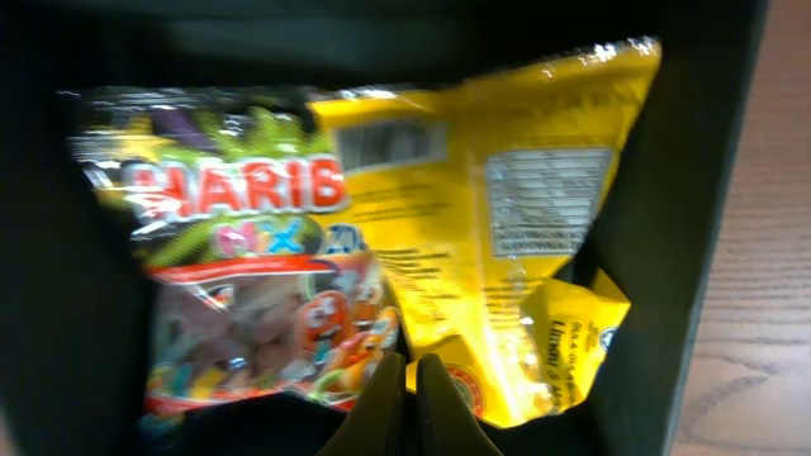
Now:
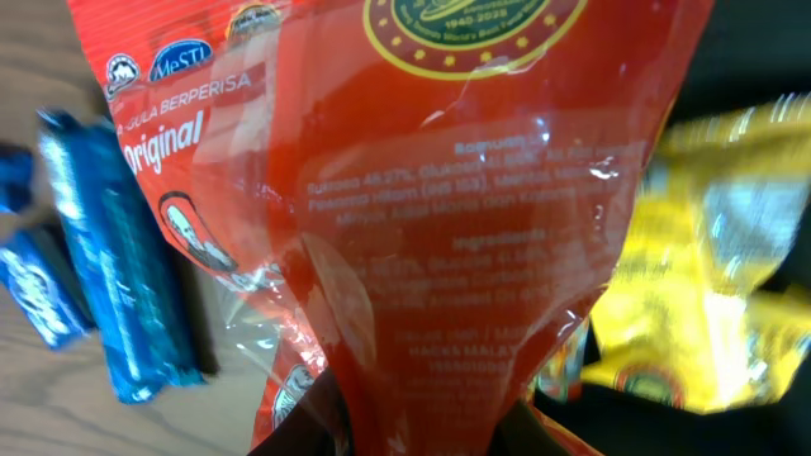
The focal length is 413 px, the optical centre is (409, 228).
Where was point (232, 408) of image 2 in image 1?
out of view
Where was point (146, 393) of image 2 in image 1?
out of view
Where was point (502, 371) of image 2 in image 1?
moved
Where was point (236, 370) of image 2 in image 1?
out of view
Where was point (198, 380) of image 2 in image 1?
out of view
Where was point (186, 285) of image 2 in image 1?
out of view
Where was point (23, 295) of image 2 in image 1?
out of view
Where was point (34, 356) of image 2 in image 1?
out of view
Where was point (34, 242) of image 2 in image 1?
out of view
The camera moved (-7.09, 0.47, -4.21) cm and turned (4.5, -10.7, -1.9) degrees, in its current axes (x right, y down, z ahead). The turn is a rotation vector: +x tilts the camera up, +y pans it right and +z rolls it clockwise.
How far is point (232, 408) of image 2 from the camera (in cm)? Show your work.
Match in image 1: out of view, so can't triangulate
Estimated depth ≈ 28.4 cm
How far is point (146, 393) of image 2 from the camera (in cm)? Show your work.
Match in image 1: out of view, so can't triangulate
Estimated depth ≈ 26.1 cm
